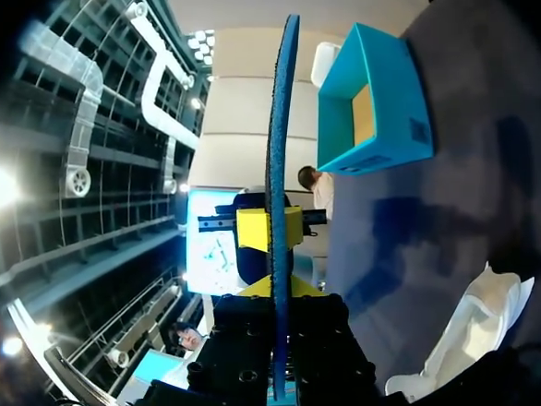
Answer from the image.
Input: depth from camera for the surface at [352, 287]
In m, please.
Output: ~0.572 m.
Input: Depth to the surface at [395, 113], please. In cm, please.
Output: ~24.9 cm.
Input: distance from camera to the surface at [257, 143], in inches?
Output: ~80.3 in.
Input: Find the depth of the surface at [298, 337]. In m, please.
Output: ~0.062 m.
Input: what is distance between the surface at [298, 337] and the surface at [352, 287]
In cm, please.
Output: ~62.0 cm.
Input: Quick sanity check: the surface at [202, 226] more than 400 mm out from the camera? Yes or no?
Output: No.
